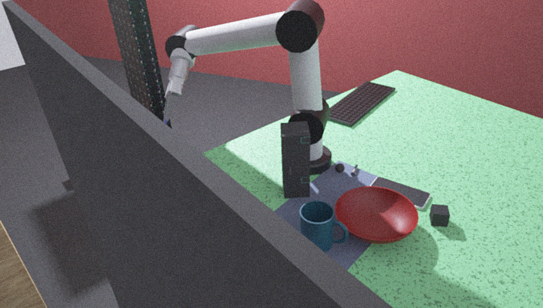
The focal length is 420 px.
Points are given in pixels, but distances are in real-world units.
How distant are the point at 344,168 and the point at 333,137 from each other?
0.179 meters

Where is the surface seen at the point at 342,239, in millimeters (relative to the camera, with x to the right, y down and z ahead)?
(162, 194, 948)

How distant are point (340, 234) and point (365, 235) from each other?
5.8 centimetres

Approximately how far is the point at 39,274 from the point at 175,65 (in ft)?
4.433

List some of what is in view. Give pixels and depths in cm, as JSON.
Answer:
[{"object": "box", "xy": [295, 159], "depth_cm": 106.6}, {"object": "keyboard", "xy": [358, 103], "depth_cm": 155.1}, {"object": "mug", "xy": [320, 230], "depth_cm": 92.4}, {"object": "bowl", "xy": [376, 214], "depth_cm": 106.1}]

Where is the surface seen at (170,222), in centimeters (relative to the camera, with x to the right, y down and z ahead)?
(-10.6, 7.2, 43.5)

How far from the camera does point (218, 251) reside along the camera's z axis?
0.343 meters

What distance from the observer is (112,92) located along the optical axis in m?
0.456

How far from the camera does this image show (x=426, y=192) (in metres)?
1.120

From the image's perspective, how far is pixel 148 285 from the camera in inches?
28.09

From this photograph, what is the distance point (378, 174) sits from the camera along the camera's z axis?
1210 mm

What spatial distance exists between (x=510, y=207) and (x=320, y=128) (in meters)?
0.525

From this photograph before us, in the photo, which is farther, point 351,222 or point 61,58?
point 351,222

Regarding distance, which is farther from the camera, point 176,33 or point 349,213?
point 176,33

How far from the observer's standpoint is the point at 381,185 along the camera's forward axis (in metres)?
1.151

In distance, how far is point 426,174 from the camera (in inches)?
47.25

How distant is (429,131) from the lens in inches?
54.86
